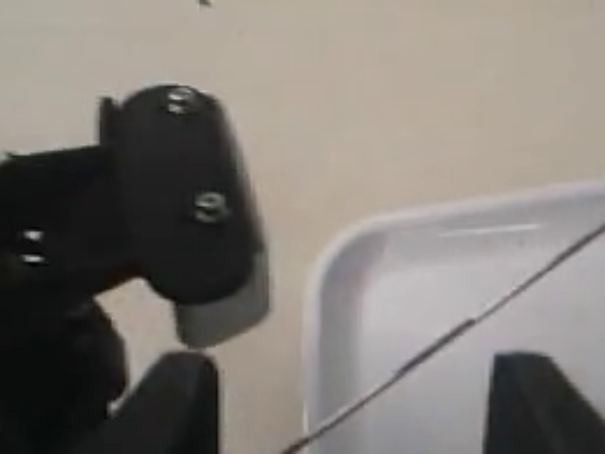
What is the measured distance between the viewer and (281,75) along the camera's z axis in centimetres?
48.8

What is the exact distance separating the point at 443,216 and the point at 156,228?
0.604ft

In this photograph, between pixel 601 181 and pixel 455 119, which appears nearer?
pixel 601 181

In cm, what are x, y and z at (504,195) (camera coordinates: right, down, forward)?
(7.2, -1.1, 40.8)

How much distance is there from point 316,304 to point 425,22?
141 millimetres

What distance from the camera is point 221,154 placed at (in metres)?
0.26

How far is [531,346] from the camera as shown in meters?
0.38

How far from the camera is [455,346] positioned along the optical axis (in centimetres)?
39.1

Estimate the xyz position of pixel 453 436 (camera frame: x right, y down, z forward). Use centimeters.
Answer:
(4.9, 6.7, 37.5)

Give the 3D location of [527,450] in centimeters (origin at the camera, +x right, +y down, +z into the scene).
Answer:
(1.9, 1.9, 9.9)

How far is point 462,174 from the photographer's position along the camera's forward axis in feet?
1.41

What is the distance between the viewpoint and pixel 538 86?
44.0cm

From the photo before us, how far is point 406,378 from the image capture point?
1.284ft

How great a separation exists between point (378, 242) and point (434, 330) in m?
0.04

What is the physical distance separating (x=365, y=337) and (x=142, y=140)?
0.556 ft

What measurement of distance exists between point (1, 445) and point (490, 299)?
0.20 meters

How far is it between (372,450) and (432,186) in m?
0.10

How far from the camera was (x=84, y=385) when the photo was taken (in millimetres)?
268

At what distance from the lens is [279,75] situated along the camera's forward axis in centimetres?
48.8
